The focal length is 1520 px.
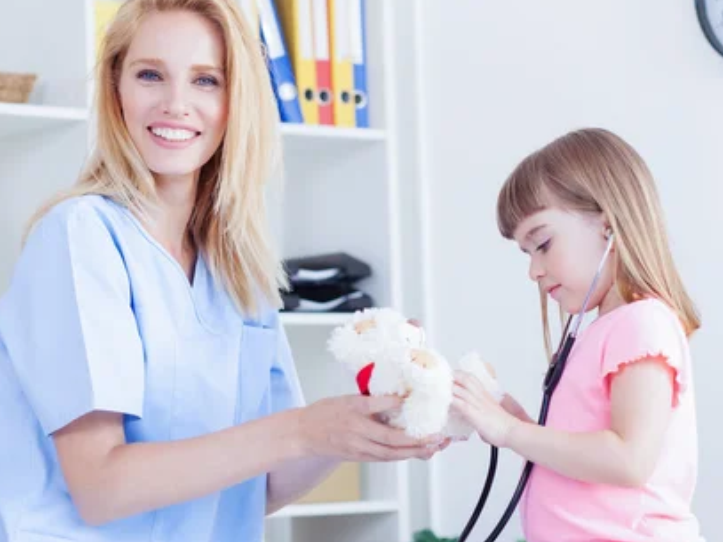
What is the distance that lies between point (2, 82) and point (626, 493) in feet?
5.93

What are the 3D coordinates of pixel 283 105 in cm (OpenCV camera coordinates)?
(-18, -37, 341)

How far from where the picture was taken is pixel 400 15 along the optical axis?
3728 mm

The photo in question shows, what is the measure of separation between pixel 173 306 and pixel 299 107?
6.01 feet

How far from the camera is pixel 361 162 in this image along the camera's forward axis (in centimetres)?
356

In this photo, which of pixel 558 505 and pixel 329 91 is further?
pixel 329 91

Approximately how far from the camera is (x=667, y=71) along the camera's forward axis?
2.98 metres

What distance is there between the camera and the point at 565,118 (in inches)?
127

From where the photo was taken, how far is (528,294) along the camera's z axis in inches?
132

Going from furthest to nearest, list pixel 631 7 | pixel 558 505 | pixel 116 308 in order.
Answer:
pixel 631 7
pixel 558 505
pixel 116 308

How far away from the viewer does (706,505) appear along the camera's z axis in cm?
289

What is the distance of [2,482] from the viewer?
155 cm

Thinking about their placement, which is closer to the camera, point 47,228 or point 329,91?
point 47,228

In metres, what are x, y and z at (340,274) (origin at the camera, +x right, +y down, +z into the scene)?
(-0.05, 0.01, 3.48)

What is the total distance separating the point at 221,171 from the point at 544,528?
0.58 m

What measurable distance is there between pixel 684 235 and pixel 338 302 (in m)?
0.87

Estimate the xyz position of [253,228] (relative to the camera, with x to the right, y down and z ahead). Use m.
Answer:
(-0.13, -0.05, 1.76)

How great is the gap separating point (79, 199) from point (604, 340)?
0.66m

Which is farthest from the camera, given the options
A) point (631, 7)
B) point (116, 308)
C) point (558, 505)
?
point (631, 7)

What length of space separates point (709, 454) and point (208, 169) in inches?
57.5

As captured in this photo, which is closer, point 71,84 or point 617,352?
point 617,352

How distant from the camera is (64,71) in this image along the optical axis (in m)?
3.21

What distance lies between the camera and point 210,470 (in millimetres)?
1489
